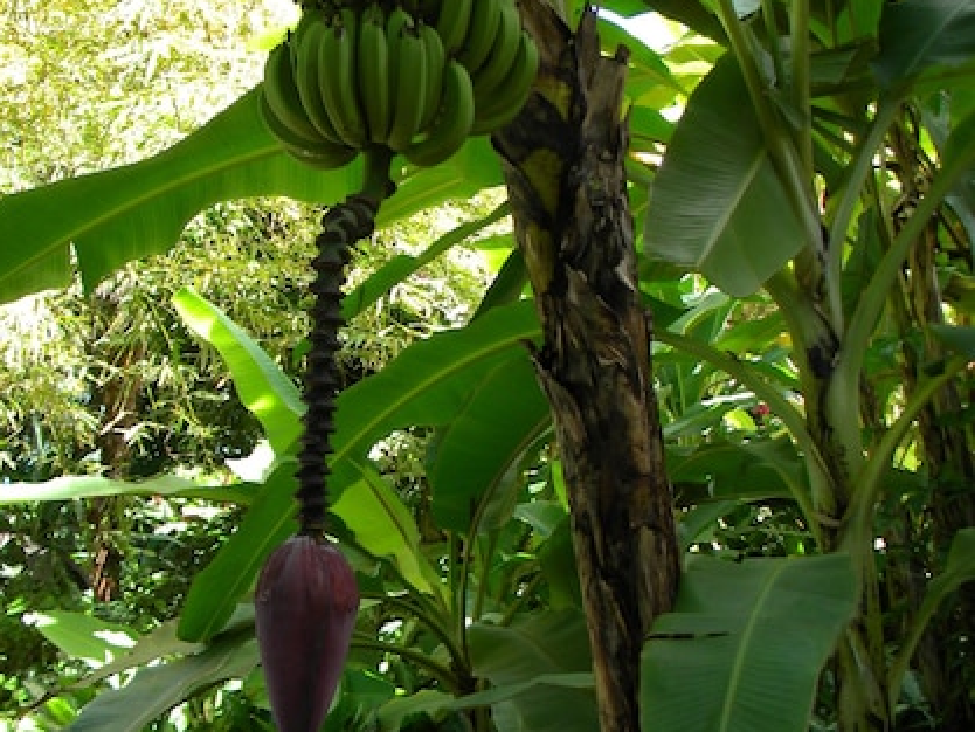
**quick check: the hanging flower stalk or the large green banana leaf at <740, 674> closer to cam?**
the hanging flower stalk

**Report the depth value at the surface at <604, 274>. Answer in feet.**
7.8 feet

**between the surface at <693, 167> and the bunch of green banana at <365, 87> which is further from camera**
the surface at <693, 167>

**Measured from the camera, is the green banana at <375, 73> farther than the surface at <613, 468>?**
nope

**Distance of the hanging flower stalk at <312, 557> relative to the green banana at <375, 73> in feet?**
1.7 feet

